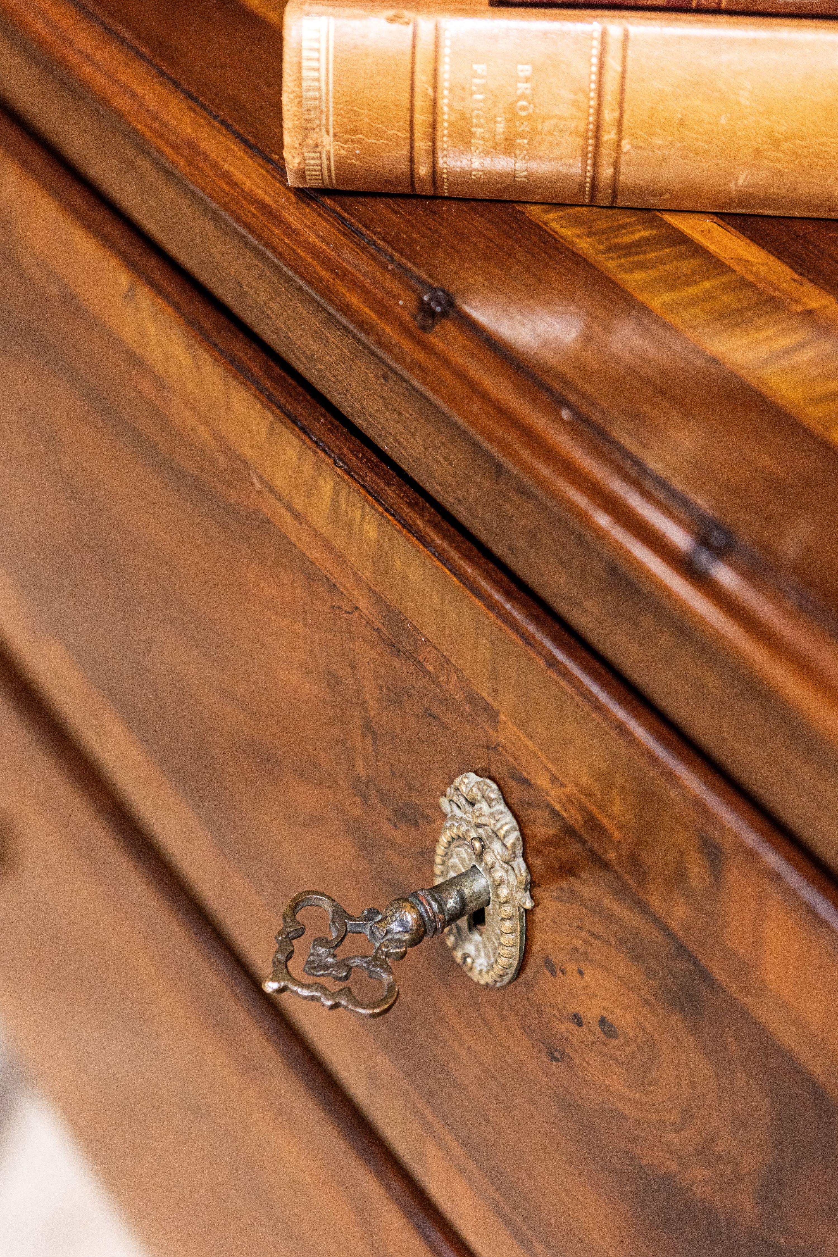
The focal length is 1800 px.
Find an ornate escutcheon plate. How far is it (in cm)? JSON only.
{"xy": [499, 864], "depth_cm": 43.5}
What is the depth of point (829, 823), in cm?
35.6
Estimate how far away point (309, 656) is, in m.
0.490
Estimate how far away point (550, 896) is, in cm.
42.8
